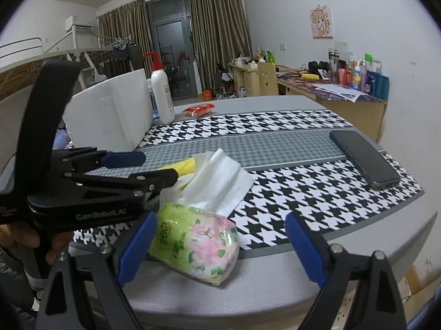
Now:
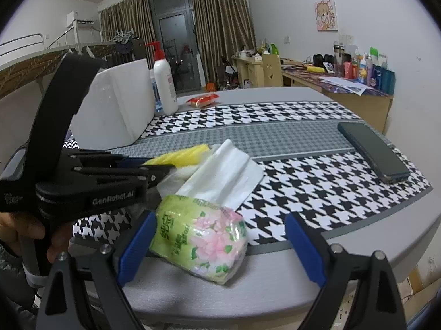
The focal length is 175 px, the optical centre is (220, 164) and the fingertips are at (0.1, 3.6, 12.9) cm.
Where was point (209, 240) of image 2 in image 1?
[204, 245]
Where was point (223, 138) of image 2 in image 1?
[218, 148]
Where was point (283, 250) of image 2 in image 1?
[274, 254]
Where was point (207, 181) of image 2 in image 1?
[202, 190]
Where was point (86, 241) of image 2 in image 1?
[87, 246]
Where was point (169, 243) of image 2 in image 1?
[167, 248]
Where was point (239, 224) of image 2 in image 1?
[231, 230]
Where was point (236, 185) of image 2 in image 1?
[228, 193]
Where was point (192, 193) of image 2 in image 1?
[187, 201]
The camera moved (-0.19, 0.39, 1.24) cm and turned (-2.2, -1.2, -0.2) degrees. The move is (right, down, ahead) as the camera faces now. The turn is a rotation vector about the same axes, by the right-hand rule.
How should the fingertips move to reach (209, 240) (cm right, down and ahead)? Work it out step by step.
Match in image 1: (204, 245)
Lens distortion: small
With the camera's turn undone = (204, 245) rotated by (2.2, 1.2, 0.2) degrees = (208, 237)
Disparity in y = 237 - 240 = -3 px, too small to triangulate
Estimated depth ≈ 11.0 cm
Right of the camera ≈ -0.7 cm
Down from the camera ≈ 5.1 cm
From the fingertips = (right, down, depth) - fingertips = (-0.7, 5.1, 11.0) - (0.1, 3.6, 12.9) = (-0.8, 1.5, -1.9) cm
Between the fingers? yes
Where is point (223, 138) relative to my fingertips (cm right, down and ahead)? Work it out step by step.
Match in image 1: (218, 148)
Lens distortion: small
With the camera's turn undone = (218, 148) rotated by (2.2, 1.2, 0.2) degrees = (222, 141)
Disparity in y = 141 - 138 = 3 px, too small to triangulate
Estimated depth ≈ 28.6 cm
Right of the camera = (x - centre x) * depth / focal length = (223 - 220) * 28.6 / 175 = 0.5 cm
Down from the camera = (y - centre y) * depth / focal length = (138 - 164) * 28.6 / 175 = -4.2 cm
From the fingertips = (right, down, depth) - fingertips = (0.5, -4.2, 28.6) - (0.1, 3.6, 12.9) = (0.4, -7.8, 15.7) cm
Between the fingers? no
